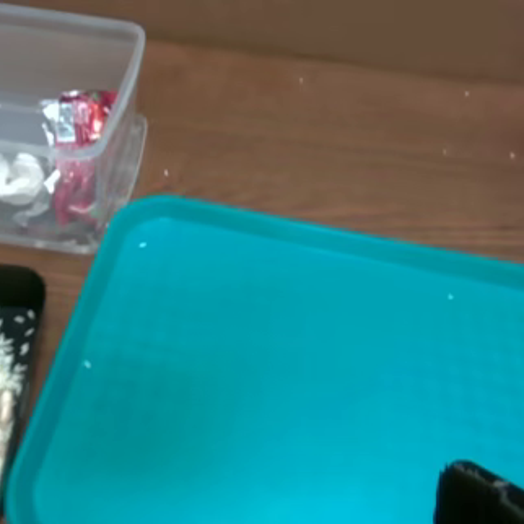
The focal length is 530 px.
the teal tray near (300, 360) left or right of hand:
right
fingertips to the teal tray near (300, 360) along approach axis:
258 mm
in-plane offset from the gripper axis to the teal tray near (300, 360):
right by 83 mm, down by 143 mm
